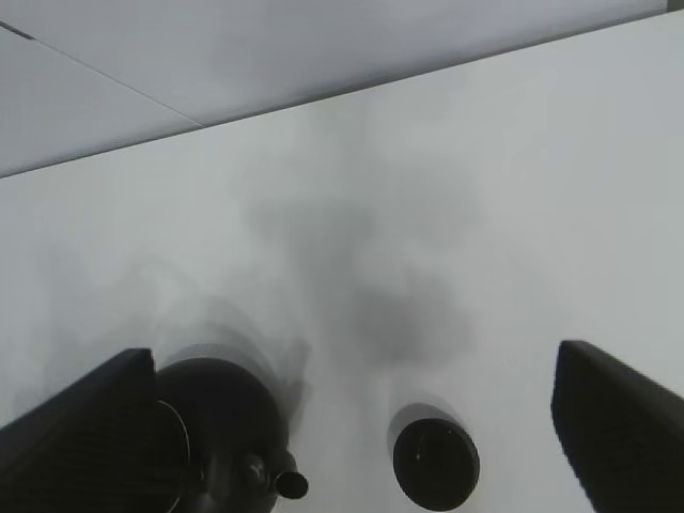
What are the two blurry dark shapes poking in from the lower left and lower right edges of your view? your gripper's fingers
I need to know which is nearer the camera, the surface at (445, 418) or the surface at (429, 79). The surface at (445, 418).
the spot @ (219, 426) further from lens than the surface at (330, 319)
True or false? False.
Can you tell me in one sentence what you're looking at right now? I see a pale, smooth surface with a large black rounded object at the lower left, a smaller round black object to its right, and my gripper's fingers at the edges.
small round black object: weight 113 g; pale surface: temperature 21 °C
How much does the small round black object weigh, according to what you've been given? The small round black object weighs 113 g.
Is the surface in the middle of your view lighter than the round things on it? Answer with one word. Yes
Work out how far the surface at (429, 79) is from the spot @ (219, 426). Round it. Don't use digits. Twenty-eight centimetres.
